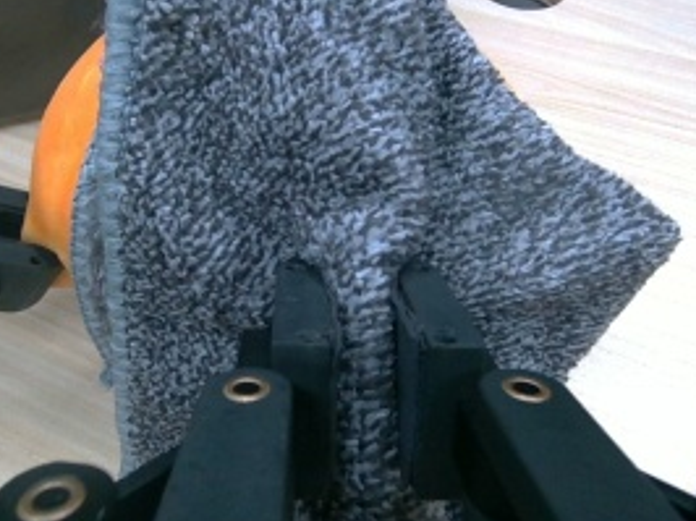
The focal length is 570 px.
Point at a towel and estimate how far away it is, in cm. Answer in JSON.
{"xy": [338, 116], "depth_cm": 9.5}
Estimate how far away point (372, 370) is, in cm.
8.8
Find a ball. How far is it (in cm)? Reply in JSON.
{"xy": [64, 145], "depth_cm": 15.3}
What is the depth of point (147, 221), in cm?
9.2
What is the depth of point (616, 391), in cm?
18.7
